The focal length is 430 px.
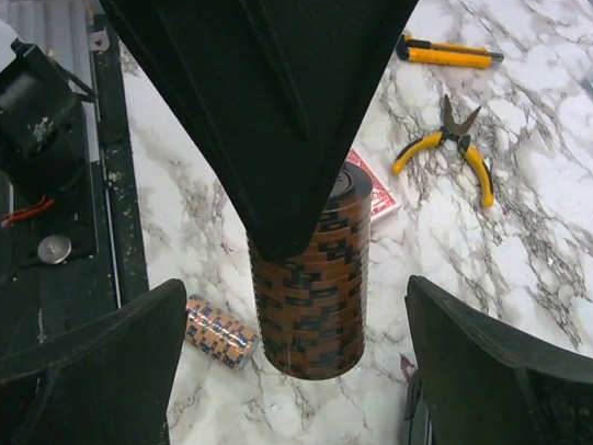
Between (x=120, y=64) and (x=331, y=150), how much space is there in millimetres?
521

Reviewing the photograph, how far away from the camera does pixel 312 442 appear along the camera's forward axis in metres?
0.346

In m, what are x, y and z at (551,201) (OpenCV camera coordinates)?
(0.290, -0.024, 0.474)

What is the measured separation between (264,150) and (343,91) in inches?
0.91

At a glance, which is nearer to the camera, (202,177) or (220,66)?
(220,66)

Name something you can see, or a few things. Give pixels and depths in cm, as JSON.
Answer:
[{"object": "yellow knife", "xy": [446, 52], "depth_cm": 55.6}]

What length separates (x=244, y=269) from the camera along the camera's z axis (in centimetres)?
41.5

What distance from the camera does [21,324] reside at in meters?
0.376

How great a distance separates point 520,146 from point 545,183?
0.183 feet

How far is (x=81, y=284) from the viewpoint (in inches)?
15.78

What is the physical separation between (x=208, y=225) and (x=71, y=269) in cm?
13.2

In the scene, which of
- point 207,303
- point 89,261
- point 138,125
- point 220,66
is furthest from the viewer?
point 138,125

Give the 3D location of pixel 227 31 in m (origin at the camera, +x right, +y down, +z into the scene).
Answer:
(-0.014, -0.040, 0.091)

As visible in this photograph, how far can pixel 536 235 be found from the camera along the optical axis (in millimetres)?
451

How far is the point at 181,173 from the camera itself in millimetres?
463

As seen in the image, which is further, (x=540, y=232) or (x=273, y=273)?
(x=540, y=232)

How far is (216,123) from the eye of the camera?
0.332 feet

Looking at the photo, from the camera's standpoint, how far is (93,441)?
8.5cm
